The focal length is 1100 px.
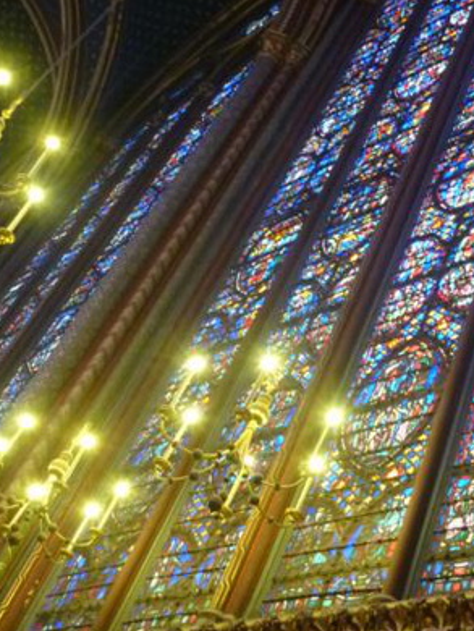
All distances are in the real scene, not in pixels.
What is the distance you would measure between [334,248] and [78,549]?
3.59 m

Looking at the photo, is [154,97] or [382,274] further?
[154,97]

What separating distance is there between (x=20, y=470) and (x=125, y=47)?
10227mm

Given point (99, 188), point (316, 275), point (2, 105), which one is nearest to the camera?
point (316, 275)

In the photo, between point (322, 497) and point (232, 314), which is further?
point (232, 314)

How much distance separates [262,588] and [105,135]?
1125cm

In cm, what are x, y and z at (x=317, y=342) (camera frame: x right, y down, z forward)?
(66, 22, 901)

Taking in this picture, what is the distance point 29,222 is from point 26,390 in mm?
6454

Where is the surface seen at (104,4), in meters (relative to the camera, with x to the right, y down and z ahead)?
(-2.02, -4.76, 17.52)

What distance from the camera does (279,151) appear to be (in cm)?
1250

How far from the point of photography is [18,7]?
738 inches

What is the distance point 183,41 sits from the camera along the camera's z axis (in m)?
17.9

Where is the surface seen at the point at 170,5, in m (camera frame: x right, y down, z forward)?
(-1.01, -4.78, 17.64)

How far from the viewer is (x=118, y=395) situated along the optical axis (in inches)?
391

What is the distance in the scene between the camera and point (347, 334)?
28.4 feet

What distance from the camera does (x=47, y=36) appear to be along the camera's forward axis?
18102mm

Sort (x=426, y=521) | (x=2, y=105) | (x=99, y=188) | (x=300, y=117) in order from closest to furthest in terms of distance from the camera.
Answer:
(x=426, y=521) < (x=300, y=117) < (x=99, y=188) < (x=2, y=105)

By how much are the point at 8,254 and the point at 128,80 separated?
12.9ft

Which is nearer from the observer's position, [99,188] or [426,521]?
[426,521]

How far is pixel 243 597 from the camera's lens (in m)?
6.79

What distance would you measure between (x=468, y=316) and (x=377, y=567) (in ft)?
7.34

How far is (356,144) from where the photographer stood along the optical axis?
11.6 metres

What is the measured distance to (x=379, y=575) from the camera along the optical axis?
21.1ft
